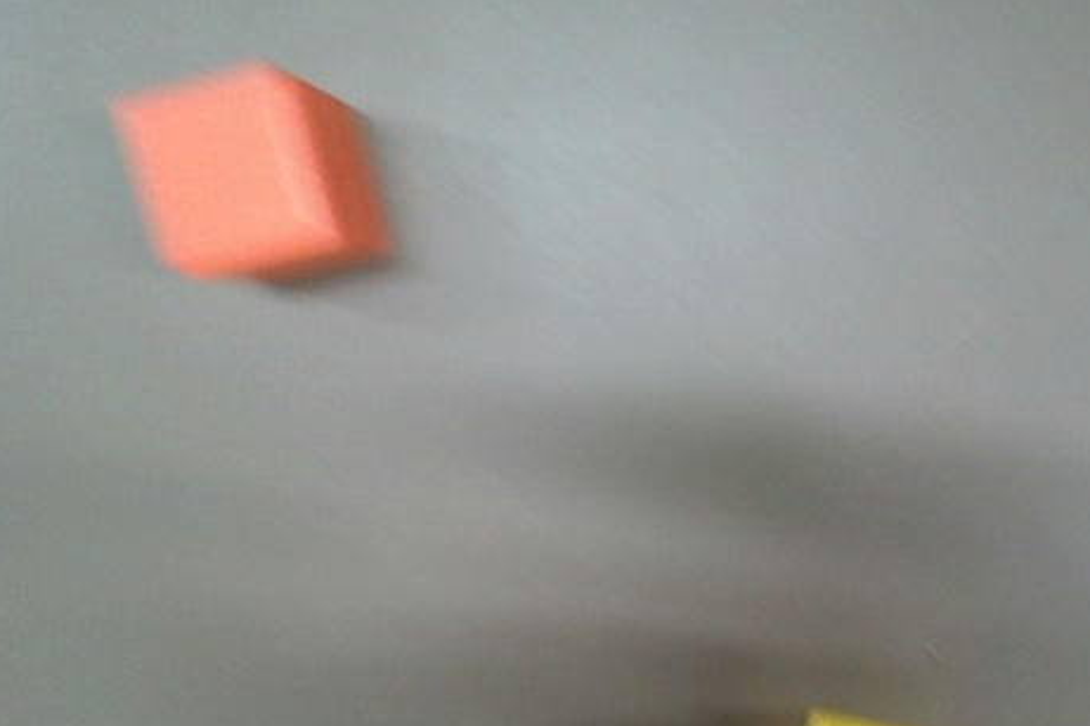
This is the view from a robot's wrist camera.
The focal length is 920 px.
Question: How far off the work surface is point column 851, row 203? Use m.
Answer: Its height is 0.000 m.

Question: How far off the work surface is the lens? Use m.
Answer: It's 0.314 m up.

